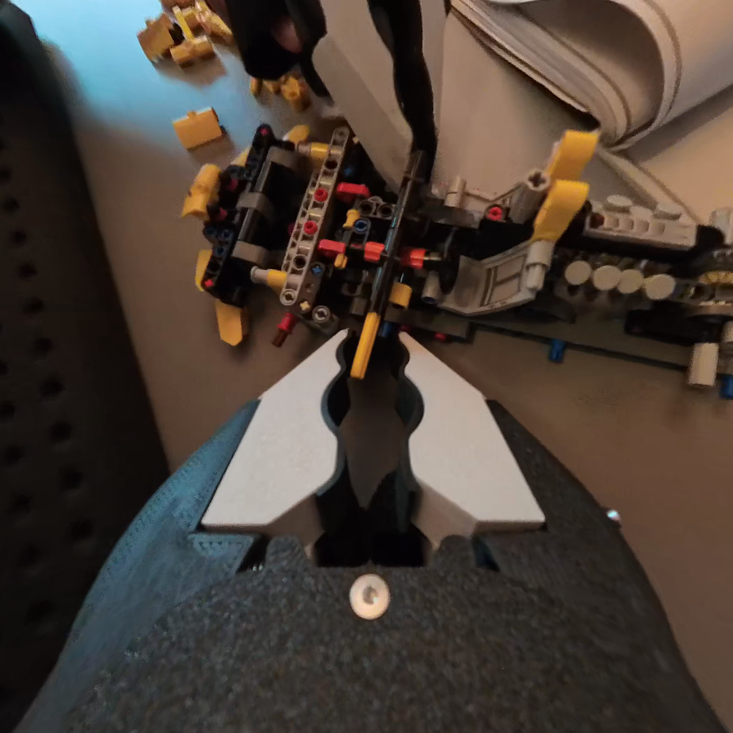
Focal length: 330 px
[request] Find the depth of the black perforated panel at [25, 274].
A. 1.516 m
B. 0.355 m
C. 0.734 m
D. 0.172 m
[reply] D
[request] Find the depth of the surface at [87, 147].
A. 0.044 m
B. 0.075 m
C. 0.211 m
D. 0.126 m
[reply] C
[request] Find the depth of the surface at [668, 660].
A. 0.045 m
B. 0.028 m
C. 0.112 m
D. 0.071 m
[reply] A
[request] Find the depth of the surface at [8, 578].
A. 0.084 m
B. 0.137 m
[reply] B
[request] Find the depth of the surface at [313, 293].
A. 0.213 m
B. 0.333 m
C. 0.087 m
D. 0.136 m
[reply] D
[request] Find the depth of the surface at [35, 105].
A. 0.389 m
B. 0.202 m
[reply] B
